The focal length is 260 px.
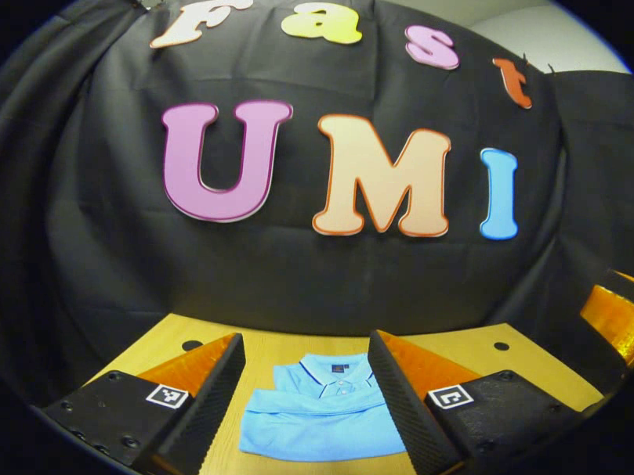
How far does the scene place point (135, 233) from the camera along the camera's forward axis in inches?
20.08

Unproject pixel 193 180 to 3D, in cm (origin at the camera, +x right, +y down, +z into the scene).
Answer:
(-27.5, -14.4, 49.9)

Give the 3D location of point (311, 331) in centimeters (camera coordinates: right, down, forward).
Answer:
(-1.3, 27.2, 59.8)

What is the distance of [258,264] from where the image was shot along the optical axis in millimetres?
547

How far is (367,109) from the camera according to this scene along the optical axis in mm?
524

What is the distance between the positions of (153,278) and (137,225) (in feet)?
0.539

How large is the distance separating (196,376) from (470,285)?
671 millimetres

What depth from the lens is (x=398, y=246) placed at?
537 millimetres

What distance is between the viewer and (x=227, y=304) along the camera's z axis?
575mm

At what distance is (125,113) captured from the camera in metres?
0.446

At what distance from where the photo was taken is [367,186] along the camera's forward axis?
519 millimetres

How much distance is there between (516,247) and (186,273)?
0.890 meters

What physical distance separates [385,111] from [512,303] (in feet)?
2.453

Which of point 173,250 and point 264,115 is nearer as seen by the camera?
point 264,115

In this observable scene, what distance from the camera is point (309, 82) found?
50.1 centimetres

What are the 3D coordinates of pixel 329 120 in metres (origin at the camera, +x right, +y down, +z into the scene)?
(0.030, -0.296, 0.505)

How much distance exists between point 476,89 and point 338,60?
1.395 feet

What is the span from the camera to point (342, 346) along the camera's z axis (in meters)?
0.551

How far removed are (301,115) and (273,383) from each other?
0.641m

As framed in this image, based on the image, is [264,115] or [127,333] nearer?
[264,115]

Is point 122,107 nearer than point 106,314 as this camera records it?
Yes
